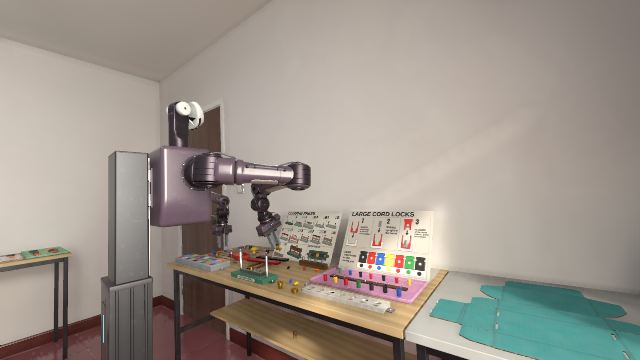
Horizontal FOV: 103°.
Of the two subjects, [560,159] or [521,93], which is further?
[521,93]

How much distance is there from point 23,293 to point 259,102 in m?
2.533

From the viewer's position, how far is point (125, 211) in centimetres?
79.9

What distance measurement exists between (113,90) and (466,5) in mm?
3260

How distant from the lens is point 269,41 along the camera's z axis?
1876 mm

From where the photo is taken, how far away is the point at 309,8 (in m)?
1.646

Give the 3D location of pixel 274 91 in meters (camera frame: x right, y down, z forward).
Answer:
(-0.328, -0.637, 1.835)

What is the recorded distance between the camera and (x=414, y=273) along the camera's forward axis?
102.5 cm

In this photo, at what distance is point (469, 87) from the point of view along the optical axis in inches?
42.98

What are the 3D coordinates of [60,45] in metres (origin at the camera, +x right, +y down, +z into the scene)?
(-2.312, -1.198, 2.270)

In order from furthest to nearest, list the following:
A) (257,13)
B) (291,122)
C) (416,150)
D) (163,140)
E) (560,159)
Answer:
(163,140)
(257,13)
(291,122)
(416,150)
(560,159)

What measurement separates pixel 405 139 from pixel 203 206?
0.952 meters

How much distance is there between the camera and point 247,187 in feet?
6.582

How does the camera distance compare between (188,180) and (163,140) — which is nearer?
(188,180)

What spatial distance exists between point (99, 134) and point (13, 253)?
1208 millimetres

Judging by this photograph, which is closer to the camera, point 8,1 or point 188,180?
point 188,180

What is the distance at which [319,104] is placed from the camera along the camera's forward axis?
5.196 ft

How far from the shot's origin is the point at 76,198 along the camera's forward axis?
2.419 metres

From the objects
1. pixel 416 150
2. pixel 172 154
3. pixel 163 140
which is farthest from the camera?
pixel 163 140

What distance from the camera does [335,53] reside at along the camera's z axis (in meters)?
1.517

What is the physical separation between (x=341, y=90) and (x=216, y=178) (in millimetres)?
969

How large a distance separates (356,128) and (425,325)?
1.008 m

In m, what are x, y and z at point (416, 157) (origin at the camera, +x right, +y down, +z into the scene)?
(0.463, -0.108, 1.222)
